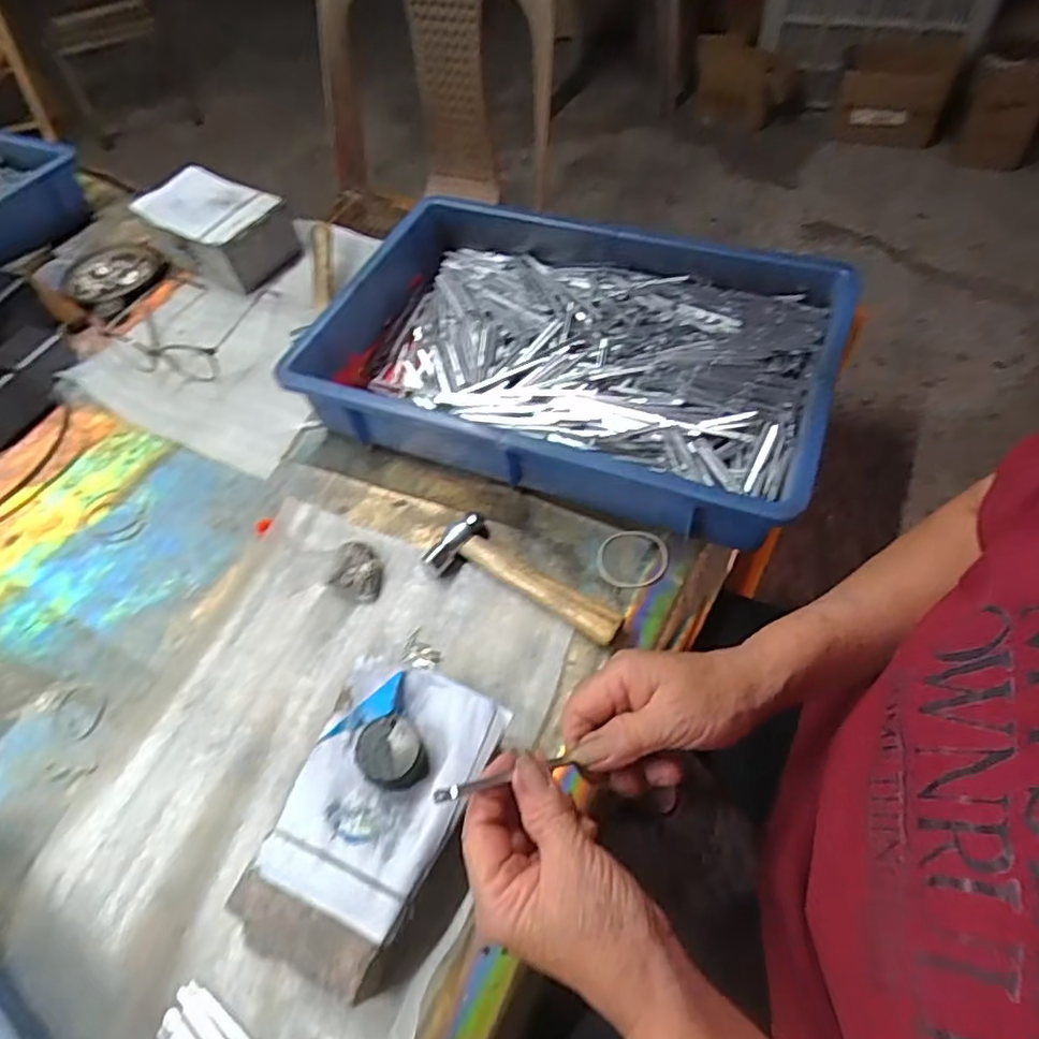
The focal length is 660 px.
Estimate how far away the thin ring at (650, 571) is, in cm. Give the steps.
Opposite edges: (595, 559), (669, 559)
Actual span ≈ 5.7 cm
Span in pixels = 669 - 595 = 74 px
Distance from the camera = focal length × actual span / span in pixels = 660 × 5.7 / 74 = 50.8 cm
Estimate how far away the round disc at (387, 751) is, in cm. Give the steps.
Opposite edges: (391, 713), (391, 790)
Actual span ≈ 4.5 cm
Span in pixels = 790 - 713 = 77 px
Distance from the camera = focal length × actual span / span in pixels = 660 × 4.5 / 77 = 38.6 cm
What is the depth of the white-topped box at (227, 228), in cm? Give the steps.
Opposite edges: (162, 183), (286, 268)
Actual span ≈ 17.4 cm
Span in pixels = √((286 - 162)² + (268 - 183)²) = 150 px
Distance from the camera = focal length × actual span / span in pixels = 660 × 17.4 / 150 = 76.6 cm
